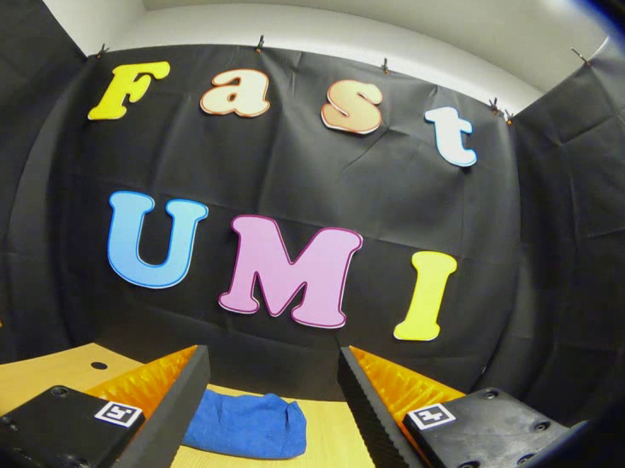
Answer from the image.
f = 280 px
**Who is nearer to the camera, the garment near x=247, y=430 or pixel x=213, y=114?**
garment near x=247, y=430

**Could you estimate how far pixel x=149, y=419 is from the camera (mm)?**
59

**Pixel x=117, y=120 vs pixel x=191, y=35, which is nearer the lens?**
pixel x=117, y=120

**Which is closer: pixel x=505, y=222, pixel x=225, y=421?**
pixel x=225, y=421

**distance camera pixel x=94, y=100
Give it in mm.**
652

